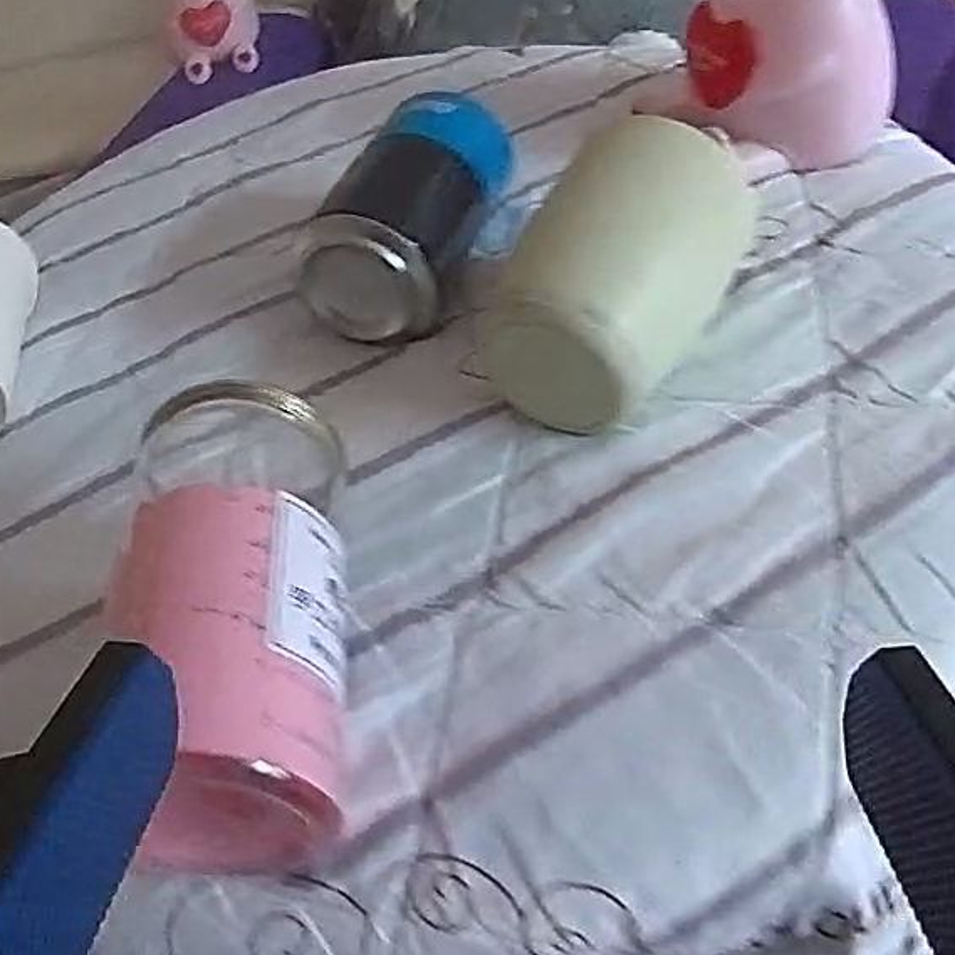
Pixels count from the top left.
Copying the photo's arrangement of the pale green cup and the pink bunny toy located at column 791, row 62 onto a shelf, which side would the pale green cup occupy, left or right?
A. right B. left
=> B.
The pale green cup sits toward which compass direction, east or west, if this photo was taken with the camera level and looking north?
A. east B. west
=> A.
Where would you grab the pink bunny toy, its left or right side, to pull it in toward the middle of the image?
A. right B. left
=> B.
